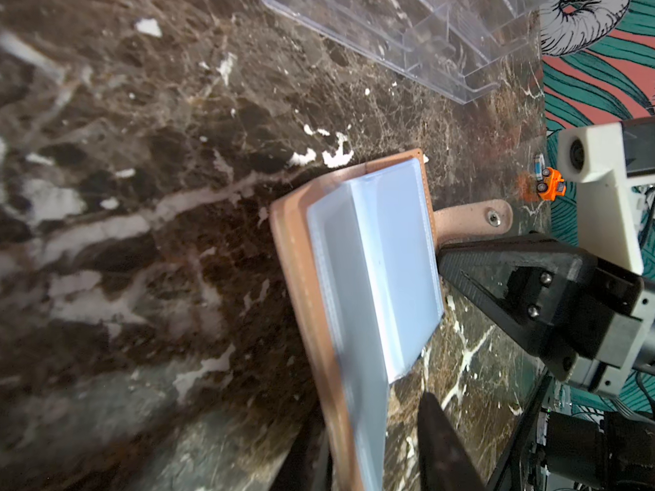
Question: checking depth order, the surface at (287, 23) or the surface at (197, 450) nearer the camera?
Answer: the surface at (197, 450)

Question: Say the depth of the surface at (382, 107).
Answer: 0.175 m

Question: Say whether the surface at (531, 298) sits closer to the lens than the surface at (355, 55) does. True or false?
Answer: false

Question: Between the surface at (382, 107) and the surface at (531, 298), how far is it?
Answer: 0.139 m

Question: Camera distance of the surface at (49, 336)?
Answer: 0.085 m

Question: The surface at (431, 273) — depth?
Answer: 0.194 m

